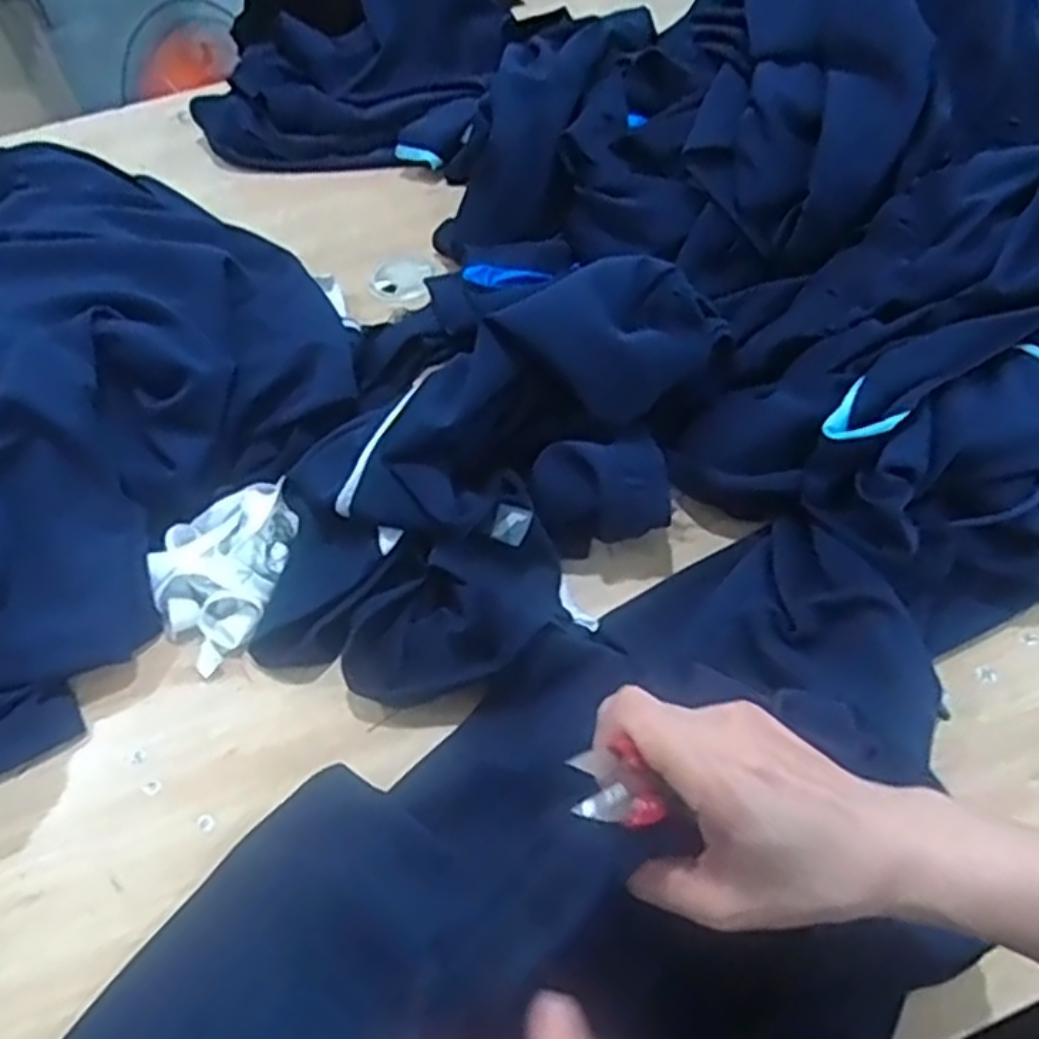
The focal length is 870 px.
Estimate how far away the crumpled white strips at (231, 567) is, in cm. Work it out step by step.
Endpoints: (165, 632), (296, 514)
True size ≈ 12.3 cm
Size in the image = √((296 - 165)² + (632 - 514)²) = 176 px
Depth = focal length · true size / size in the image = 870 · 12.3 / 176 = 60.8 cm
